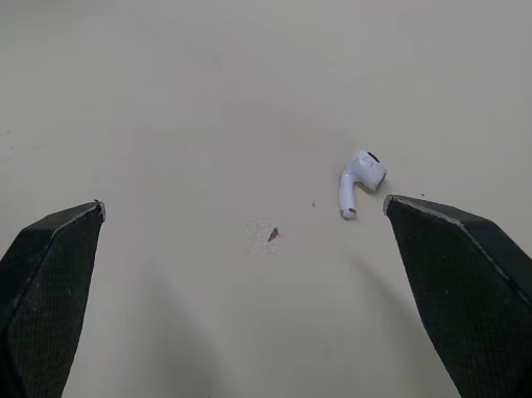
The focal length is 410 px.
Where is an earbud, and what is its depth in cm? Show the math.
Position in the image: (363, 168)
Edges: (339, 202), (376, 158)
Size in pixels = sqrt((376 - 339)^2 + (202 - 158)^2) = 57 px
Real size: about 2.5 cm
Depth = focal length * real size / size in pixels = 410 * 2.5 / 57 = 18.0 cm
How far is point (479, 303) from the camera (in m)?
0.068
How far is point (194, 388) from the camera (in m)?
0.130
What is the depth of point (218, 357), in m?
0.137
